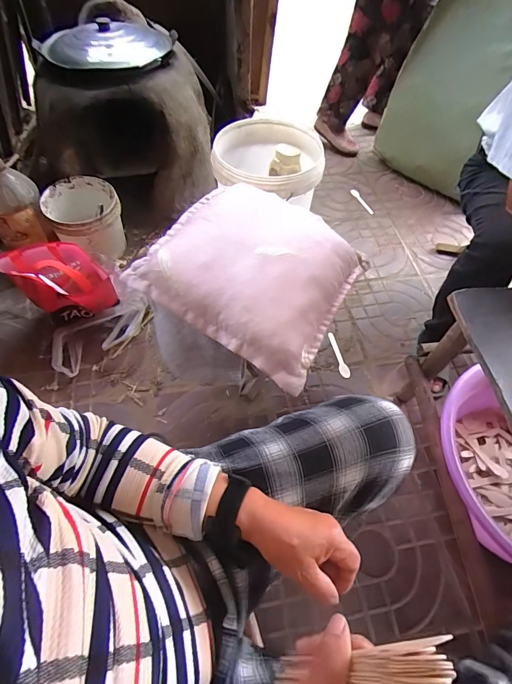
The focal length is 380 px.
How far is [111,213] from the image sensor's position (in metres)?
1.097

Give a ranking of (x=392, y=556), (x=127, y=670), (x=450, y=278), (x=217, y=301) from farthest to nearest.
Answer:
(x=450, y=278) > (x=392, y=556) > (x=217, y=301) > (x=127, y=670)

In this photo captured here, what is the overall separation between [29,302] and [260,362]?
80.1cm

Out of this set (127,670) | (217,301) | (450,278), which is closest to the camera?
(127,670)

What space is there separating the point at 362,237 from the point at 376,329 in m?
0.422

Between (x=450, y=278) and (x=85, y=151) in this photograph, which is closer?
(x=450, y=278)

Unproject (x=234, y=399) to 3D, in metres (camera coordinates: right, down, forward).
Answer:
(-0.058, 0.155, 1.017)

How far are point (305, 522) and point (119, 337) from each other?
2.622 ft

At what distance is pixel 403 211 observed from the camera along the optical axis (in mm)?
1559

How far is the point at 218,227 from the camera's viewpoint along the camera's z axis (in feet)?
2.613

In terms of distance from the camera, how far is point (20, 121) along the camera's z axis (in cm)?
148.2

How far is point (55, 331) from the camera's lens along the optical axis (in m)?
1.064

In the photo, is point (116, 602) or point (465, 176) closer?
point (116, 602)

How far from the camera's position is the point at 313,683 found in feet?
0.891

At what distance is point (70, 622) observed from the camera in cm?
21.3

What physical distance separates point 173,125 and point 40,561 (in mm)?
1165

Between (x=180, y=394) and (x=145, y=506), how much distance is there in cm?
64.8

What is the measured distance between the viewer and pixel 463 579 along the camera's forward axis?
815mm

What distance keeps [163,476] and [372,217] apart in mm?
1417

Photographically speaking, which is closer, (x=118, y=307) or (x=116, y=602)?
(x=116, y=602)

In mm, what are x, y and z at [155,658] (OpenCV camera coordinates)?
(-78, 245, 291)

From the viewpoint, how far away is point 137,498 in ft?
1.251

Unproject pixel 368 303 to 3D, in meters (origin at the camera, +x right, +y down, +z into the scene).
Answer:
(0.377, -0.128, 1.257)
